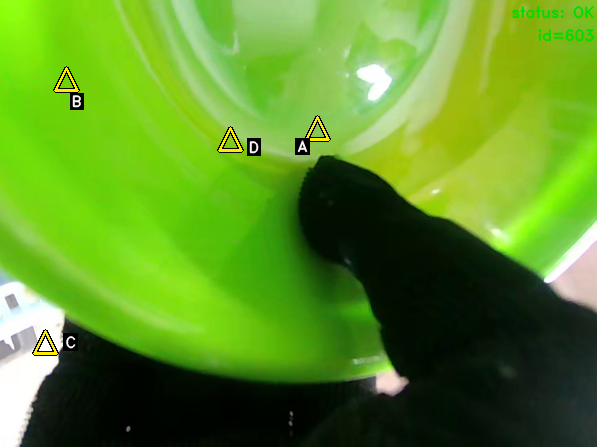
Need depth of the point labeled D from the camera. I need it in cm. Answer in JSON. {"result_cm": 11.2}
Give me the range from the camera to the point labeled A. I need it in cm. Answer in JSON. {"result_cm": 12.8}
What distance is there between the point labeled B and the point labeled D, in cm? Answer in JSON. {"result_cm": 5.0}
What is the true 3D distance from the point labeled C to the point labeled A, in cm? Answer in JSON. {"result_cm": 49.4}
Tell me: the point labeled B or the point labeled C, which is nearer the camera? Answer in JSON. {"result": "point labeled B"}
